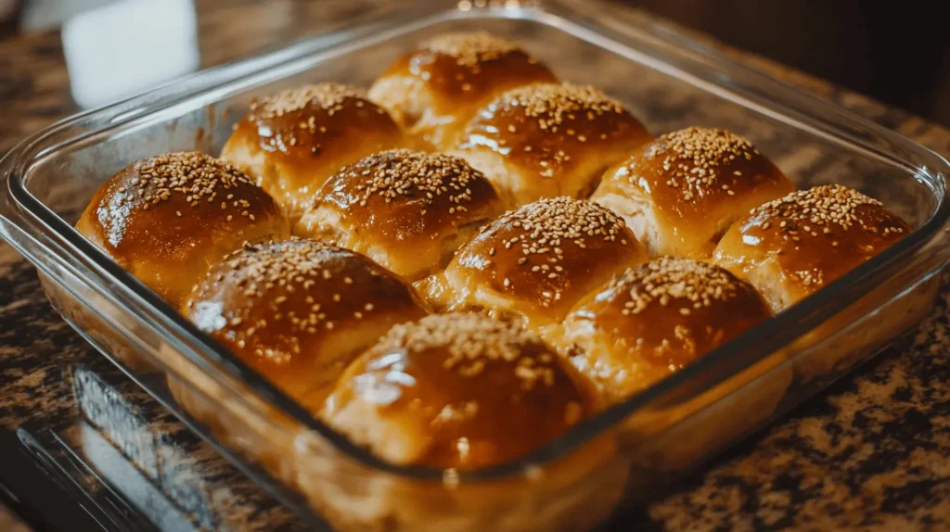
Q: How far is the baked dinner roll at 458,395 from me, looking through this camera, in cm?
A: 40.5 cm
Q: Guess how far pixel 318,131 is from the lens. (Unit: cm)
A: 55.2 cm
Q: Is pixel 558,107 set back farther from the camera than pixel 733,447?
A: Yep
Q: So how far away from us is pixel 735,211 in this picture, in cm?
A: 51.9 cm
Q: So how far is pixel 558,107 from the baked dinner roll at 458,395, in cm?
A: 18.5 cm
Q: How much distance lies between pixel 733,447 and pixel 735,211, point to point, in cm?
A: 9.7 cm
